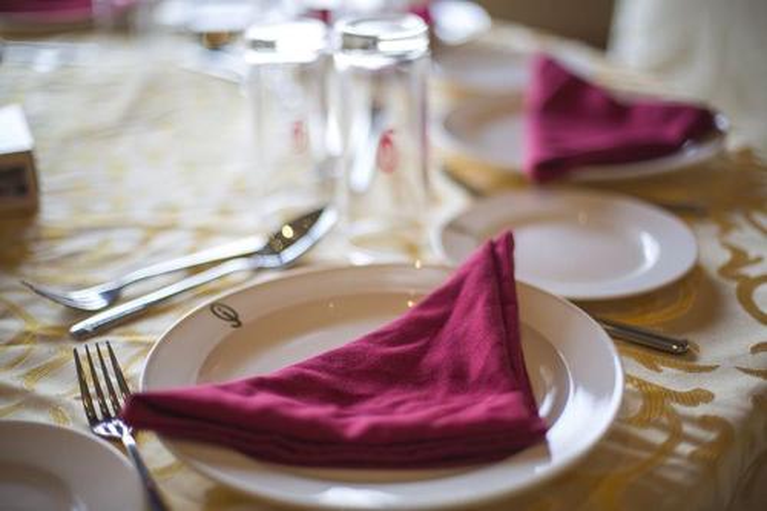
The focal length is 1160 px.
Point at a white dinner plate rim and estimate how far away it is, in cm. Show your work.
Location: (586, 172)
Endpoints: (433, 132), (721, 151)
Size in pixels = √((721 − 433)² + (151 − 132)²) = 289 px
True size ≈ 22.1 cm
Distance = focal length × true size / size in pixels = 1160 × 22.1 / 289 = 88.7 cm
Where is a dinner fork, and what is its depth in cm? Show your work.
Location: (144, 273)
Endpoints: (40, 295), (261, 243)
Size in pixels = √((261 − 40)² + (295 − 243)²) = 227 px
True size ≈ 14.6 cm
Distance = focal length × true size / size in pixels = 1160 × 14.6 / 227 = 74.6 cm
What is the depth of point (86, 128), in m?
1.010
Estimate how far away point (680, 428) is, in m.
0.634
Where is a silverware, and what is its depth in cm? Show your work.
Location: (266, 257)
Endpoints: (72, 333), (336, 217)
Size in pixels = √((336 − 72)² + (333 − 217)²) = 288 px
True size ≈ 19.8 cm
Distance = focal length × true size / size in pixels = 1160 × 19.8 / 288 = 79.8 cm
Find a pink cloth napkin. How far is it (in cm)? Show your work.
Location: (381, 387)
Endpoints: (132, 424), (522, 356)
Size in pixels = √((522 − 132)² + (424 − 356)²) = 396 px
True size ≈ 20.8 cm
Distance = focal length × true size / size in pixels = 1160 × 20.8 / 396 = 60.9 cm
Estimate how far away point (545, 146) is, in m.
0.887
